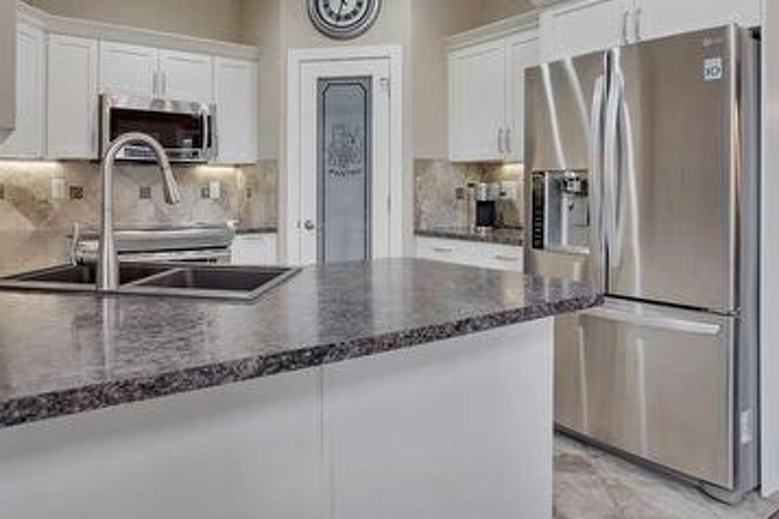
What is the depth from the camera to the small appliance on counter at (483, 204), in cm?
377.9
